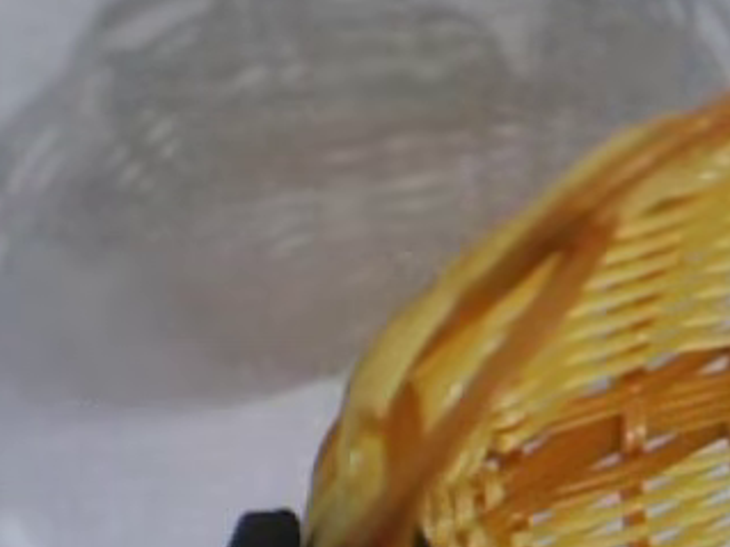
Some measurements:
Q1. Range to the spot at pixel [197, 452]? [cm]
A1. About 20.8 centimetres.

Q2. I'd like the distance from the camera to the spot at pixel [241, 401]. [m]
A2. About 0.212 metres.

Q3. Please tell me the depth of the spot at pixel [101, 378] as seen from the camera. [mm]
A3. About 195 millimetres.

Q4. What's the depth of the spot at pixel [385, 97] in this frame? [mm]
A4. About 214 millimetres.

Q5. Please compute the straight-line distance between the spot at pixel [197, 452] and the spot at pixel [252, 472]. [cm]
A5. About 1.3 centimetres.

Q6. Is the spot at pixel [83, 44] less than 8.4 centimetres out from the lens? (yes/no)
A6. No.

